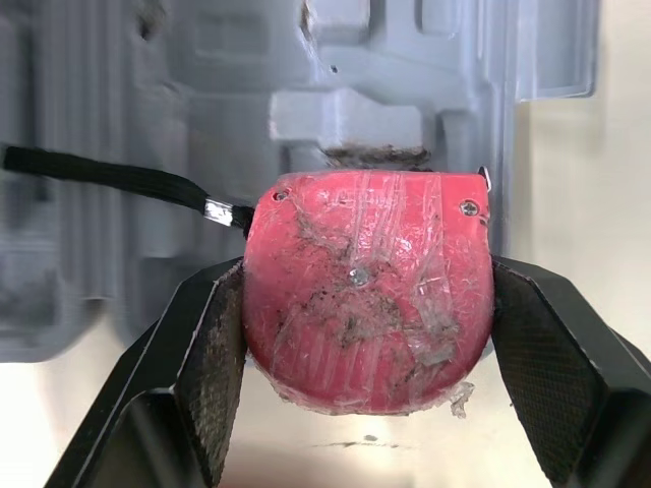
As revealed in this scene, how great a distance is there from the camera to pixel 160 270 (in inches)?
4.55

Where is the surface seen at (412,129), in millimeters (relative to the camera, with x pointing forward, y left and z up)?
(112, -25, 32)

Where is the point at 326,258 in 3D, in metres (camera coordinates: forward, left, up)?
(0.085, 0.000, -0.004)

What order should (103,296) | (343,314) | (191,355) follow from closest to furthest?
1. (191,355)
2. (343,314)
3. (103,296)

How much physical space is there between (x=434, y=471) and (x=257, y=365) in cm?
8.7

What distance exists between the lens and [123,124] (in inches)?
4.29

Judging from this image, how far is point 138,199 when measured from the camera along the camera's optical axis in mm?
111

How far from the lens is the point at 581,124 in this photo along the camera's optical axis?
0.390ft

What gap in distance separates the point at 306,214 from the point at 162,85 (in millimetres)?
62

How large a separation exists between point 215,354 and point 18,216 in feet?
0.30

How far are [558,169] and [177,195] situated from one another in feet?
0.38

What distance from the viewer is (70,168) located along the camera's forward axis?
108 millimetres

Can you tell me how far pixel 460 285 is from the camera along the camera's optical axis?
8.2 centimetres

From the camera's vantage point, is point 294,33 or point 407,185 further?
point 294,33

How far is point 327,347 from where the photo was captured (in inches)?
3.15

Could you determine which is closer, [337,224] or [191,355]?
[191,355]

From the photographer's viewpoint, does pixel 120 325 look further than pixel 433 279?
Yes

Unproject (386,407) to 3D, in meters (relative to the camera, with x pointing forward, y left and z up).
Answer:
(0.079, -0.012, -0.034)

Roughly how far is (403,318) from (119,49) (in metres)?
0.10

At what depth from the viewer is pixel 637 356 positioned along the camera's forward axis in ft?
0.19

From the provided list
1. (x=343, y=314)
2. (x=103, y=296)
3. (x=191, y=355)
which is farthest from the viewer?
(x=103, y=296)

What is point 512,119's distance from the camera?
0.361 ft
